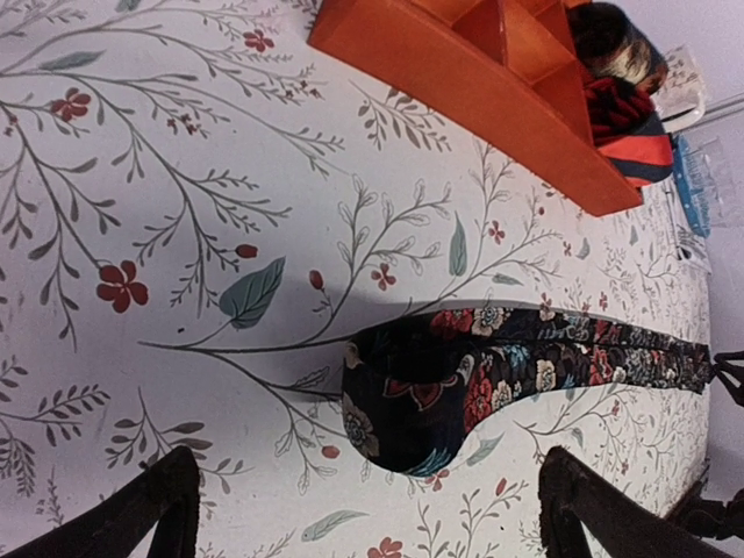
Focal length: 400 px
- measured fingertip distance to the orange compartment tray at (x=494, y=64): 7.3 in
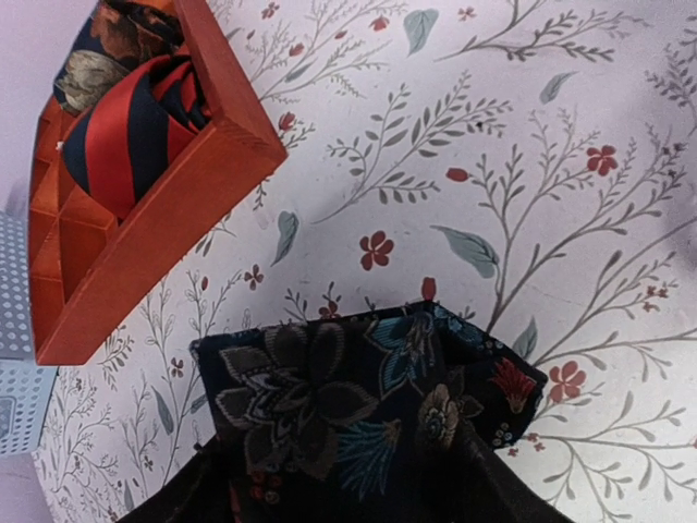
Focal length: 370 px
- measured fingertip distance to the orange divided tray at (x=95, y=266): 7.0 in
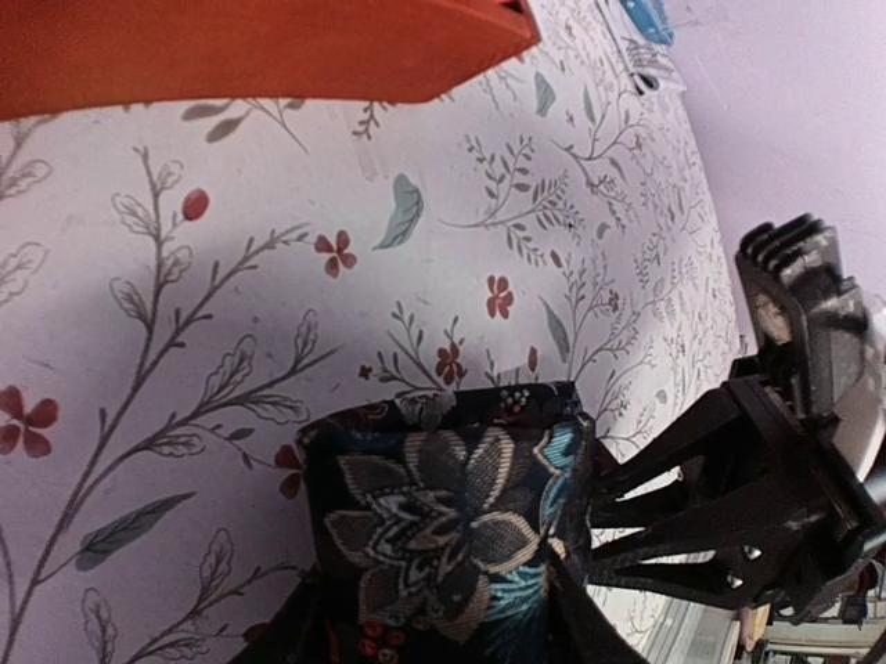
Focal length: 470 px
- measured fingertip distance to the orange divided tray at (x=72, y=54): 4.8 in
